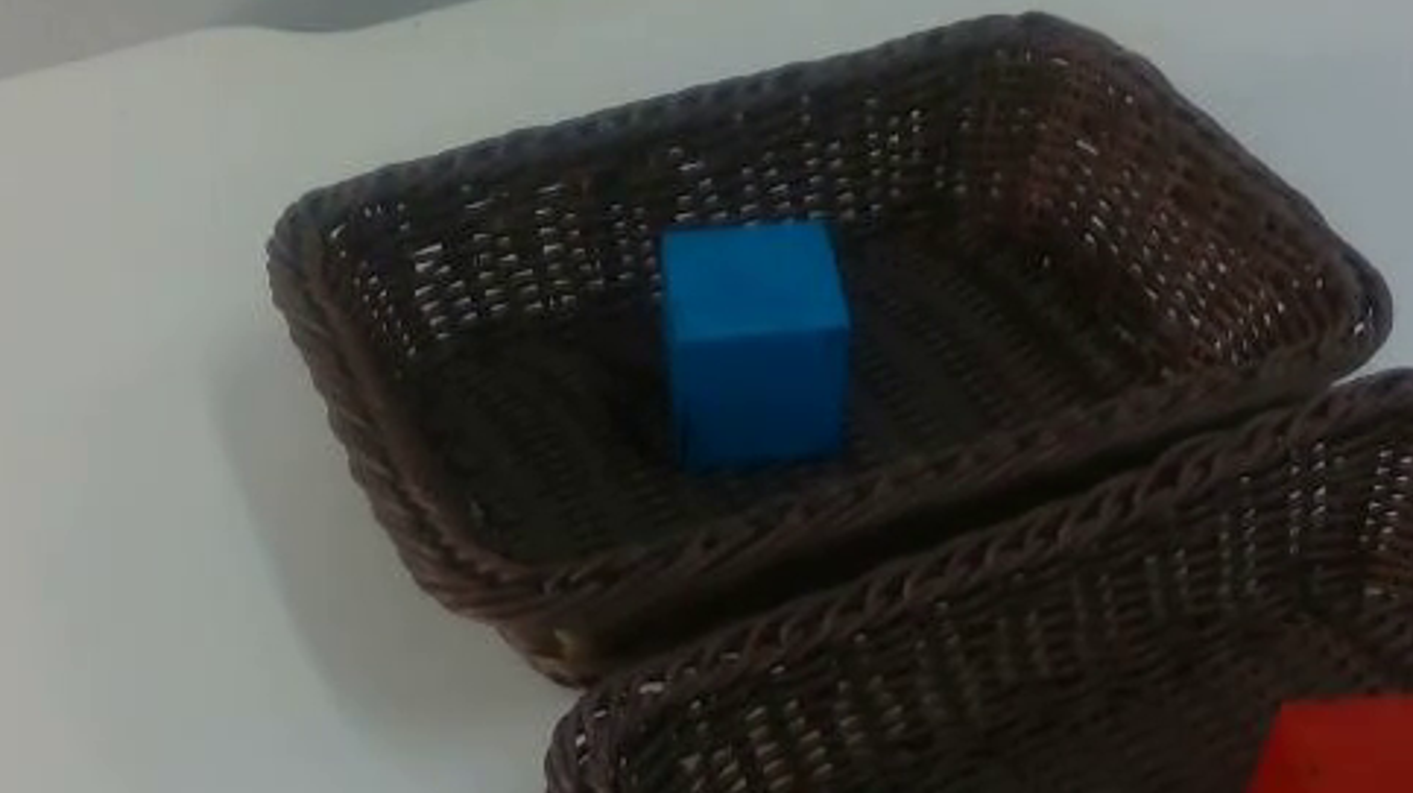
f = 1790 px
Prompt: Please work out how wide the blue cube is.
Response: 5.1 cm.

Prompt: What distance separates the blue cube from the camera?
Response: 50.3 cm.

